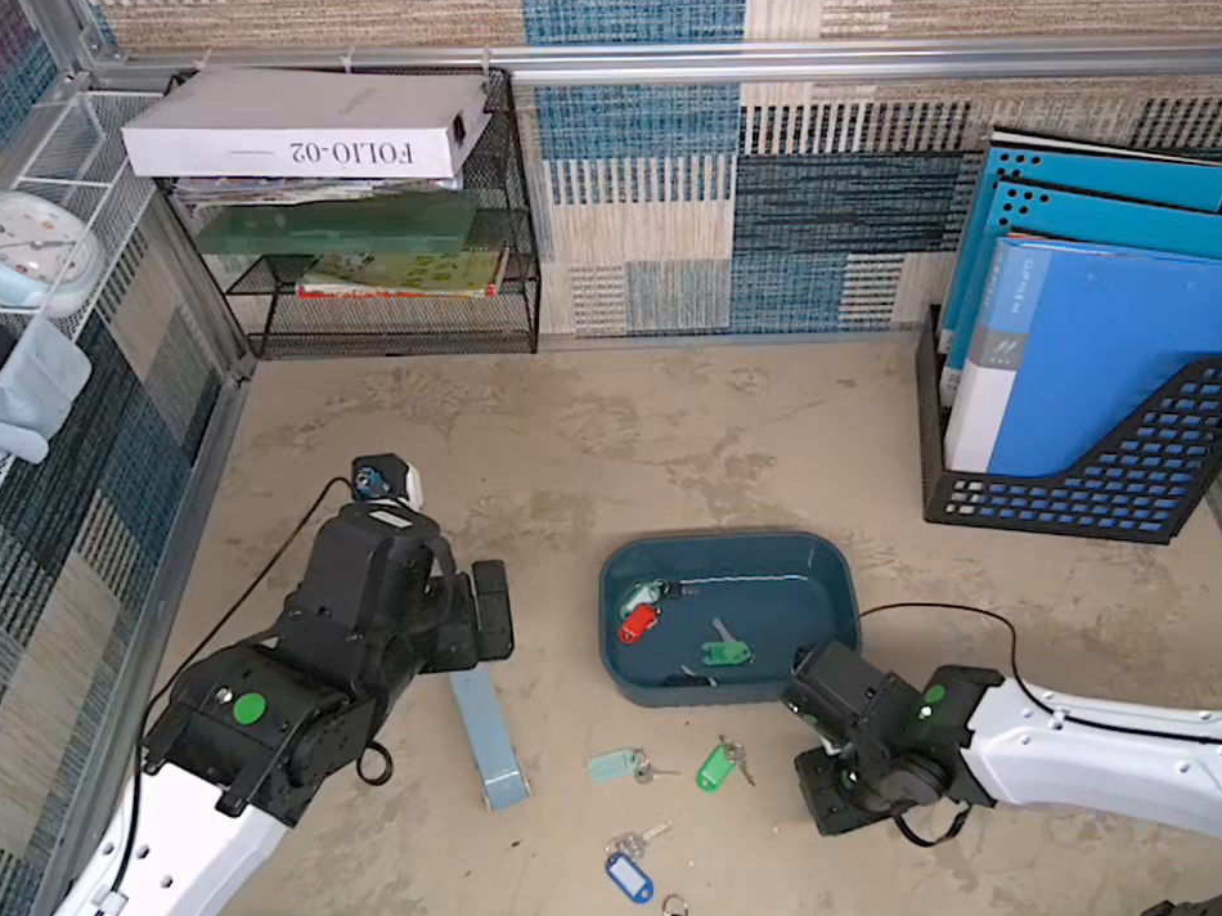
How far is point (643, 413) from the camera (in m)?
1.167
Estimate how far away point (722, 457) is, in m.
1.123
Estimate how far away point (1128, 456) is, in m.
0.938
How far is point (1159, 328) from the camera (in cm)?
90.7
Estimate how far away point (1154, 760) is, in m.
0.512
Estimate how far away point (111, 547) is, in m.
1.005
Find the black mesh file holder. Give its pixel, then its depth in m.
(1139, 484), 0.974 m
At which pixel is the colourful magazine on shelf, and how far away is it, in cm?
(413, 272), 102.2 cm
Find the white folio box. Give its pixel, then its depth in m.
(341, 120), 0.830 m
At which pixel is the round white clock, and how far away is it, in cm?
(25, 248), 76.3 cm
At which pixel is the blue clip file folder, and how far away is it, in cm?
(1077, 340), 89.1 cm
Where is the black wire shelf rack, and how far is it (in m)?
(306, 266), 1.020 m
